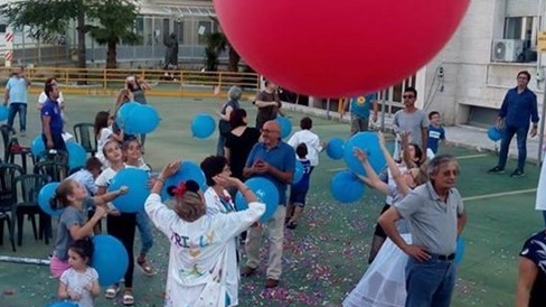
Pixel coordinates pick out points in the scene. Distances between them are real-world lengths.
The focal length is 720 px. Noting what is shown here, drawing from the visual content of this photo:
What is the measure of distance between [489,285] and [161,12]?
31.4 m

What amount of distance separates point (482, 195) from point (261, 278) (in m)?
5.54

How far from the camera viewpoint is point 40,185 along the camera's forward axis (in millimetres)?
8216

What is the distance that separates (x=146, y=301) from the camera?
20.8 feet

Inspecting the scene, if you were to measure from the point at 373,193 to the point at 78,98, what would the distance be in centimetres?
1652

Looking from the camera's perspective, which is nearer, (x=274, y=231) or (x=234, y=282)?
(x=234, y=282)

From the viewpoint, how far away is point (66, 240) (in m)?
5.13

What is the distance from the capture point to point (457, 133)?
17.9m

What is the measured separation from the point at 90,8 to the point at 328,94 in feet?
94.6

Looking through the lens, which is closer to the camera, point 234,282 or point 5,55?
point 234,282

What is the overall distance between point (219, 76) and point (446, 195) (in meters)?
23.3

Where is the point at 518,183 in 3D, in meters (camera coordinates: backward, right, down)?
(-12.53, 4.14, 0.50)

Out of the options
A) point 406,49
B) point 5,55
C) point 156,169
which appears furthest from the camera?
point 5,55

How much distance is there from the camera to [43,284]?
263 inches

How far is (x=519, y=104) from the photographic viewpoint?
12.9 metres

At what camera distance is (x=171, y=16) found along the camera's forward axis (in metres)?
37.3

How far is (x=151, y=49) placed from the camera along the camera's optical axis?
41403 mm

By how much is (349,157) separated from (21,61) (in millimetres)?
30175

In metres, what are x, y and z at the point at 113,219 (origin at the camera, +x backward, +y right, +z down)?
(-6.07, -1.36, 0.56)

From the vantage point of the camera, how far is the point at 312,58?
6.64 ft

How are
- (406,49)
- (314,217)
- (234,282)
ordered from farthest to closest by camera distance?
(314,217) → (234,282) → (406,49)

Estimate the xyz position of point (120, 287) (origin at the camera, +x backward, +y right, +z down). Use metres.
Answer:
(-6.53, -1.40, 1.22)

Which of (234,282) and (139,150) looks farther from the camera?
(139,150)
